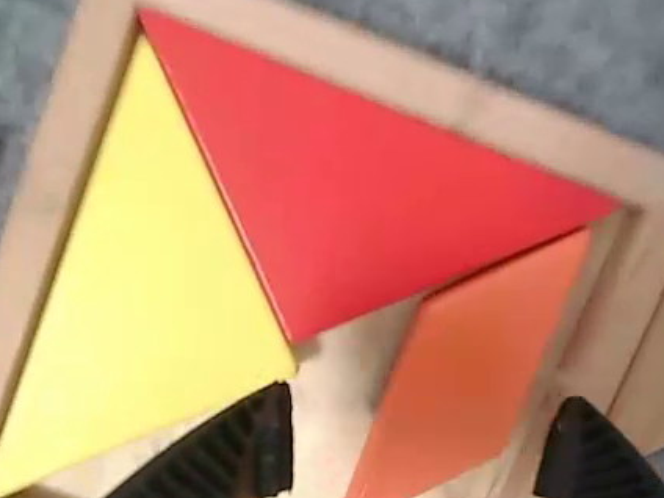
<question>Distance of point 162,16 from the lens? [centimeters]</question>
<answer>around 13.3 centimeters</answer>
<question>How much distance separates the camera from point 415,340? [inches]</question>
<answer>around 5.4 inches</answer>
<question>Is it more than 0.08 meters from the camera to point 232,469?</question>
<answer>yes</answer>
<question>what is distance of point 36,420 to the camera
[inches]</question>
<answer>around 5.6 inches</answer>
